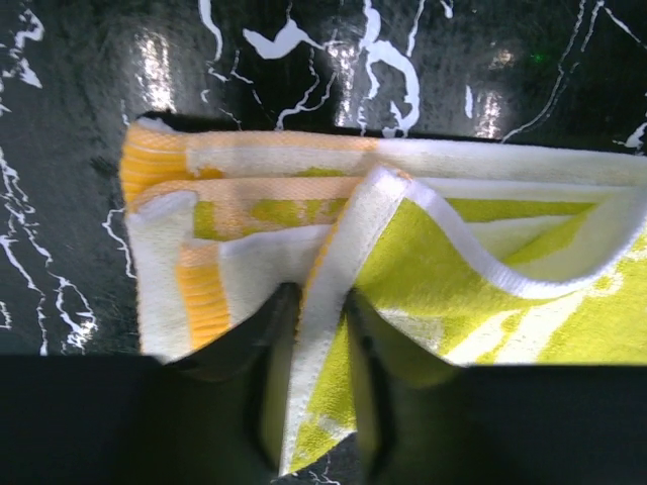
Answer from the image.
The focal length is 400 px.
Pixel (223, 250) is at a depth of 13 centimeters.
The difference in camera distance, pixel (330, 73) minus pixel (392, 352), is 3 centimeters.
The distance from the camera to pixel (203, 122) is 12 centimeters.
The depth of pixel (163, 136) is 11 centimeters.
The actual distance between pixel (163, 136) and pixel (49, 40) is close to 4 centimeters.
